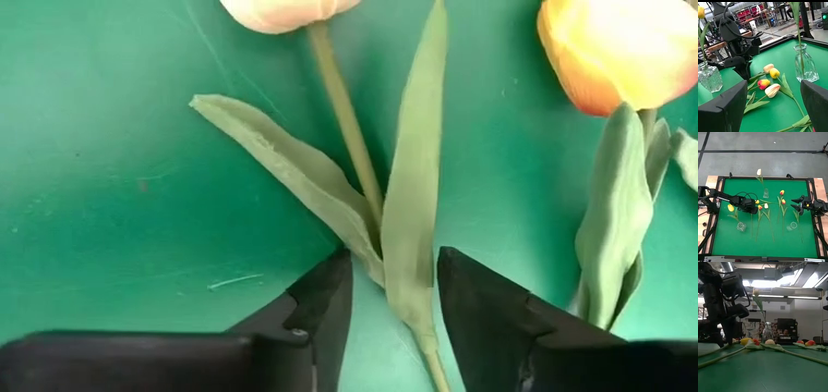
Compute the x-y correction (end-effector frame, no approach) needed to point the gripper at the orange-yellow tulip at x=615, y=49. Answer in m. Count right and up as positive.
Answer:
(0.059, 0.061)
